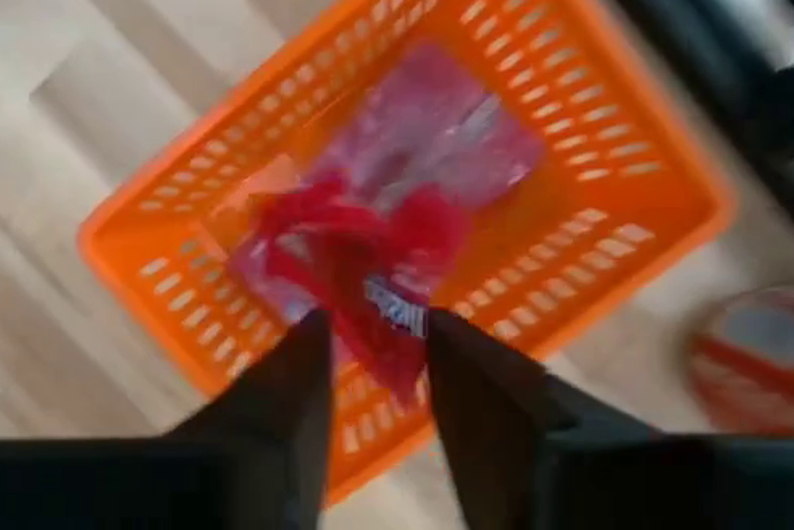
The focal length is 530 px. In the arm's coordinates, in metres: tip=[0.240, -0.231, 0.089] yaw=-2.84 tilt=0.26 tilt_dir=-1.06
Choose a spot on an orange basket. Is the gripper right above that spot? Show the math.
Orange basket: at (615, 191)
Where the gripper would land: (377, 260)
Error right in the picture ≈ 0.078 m
Error up in the picture ≈ 0.027 m
Picture right, in the arm's axes = (cos(yaw), sin(yaw)) = (cos(-2.84), sin(-2.84)) = (-0.955, -0.297)
Picture up, in the arm's axes = (-sin(yaw), cos(yaw)) = (0.297, -0.955)
Move = error right × picture right + error up × picture up = 0.078 × (-0.955, -0.297) + 0.027 × (0.297, -0.955) = (-0.066, -0.049) m
New position = tip + move = (0.240, -0.231) + (-0.066, -0.049) = (0.174, -0.280) m
Distance to move = √((-0.066)² + (-0.049)²) = 0.082 m
Lined up (within 0.02 m)? 0.082 ≥ 0.02, so no
